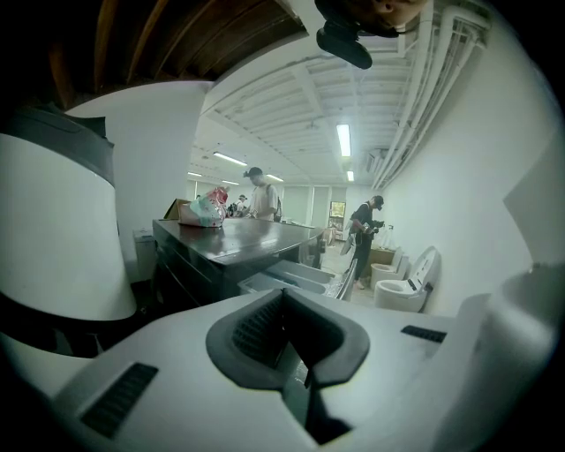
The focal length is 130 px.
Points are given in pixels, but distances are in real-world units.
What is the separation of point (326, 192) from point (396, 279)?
3.700 m

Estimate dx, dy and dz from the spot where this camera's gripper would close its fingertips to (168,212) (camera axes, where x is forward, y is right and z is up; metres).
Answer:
(0.809, -0.951, 0.153)

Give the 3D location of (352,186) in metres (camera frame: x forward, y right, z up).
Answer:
(4.573, 2.678, 1.409)

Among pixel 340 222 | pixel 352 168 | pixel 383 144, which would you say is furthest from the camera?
pixel 340 222

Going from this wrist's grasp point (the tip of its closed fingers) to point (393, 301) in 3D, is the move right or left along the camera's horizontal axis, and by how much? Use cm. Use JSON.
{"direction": "right", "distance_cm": 144.5}

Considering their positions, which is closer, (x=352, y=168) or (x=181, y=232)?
(x=181, y=232)

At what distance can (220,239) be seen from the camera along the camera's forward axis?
29.6 centimetres

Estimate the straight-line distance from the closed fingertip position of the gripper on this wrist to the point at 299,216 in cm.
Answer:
496.5

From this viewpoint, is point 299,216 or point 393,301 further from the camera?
point 299,216

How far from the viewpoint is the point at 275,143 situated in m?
3.201

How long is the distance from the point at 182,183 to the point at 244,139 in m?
2.355

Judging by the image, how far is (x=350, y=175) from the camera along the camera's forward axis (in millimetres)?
3994

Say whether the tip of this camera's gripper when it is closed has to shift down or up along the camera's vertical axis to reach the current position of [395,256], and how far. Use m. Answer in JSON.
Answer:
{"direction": "down", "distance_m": 0.556}

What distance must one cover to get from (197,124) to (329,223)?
4.759 meters

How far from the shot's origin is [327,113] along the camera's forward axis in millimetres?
1822

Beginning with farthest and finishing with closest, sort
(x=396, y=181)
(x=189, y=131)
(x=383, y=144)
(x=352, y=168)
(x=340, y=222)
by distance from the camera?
(x=340, y=222), (x=352, y=168), (x=396, y=181), (x=383, y=144), (x=189, y=131)

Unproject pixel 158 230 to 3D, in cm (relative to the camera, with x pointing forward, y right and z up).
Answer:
(35.0, -40.5, -2.2)

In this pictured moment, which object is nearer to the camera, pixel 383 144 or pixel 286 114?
pixel 286 114

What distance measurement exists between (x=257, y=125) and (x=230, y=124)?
554mm

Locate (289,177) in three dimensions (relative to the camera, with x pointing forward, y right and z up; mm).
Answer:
(4871, 295, 1783)

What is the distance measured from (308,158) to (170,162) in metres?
3.726

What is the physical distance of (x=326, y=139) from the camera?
2676 millimetres

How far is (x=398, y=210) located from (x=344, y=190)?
85.08 inches

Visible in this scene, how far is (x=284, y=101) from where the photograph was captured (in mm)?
1668

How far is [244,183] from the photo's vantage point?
4576mm

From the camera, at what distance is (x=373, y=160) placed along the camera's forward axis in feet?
9.207

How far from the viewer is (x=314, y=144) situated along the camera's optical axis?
3015 millimetres
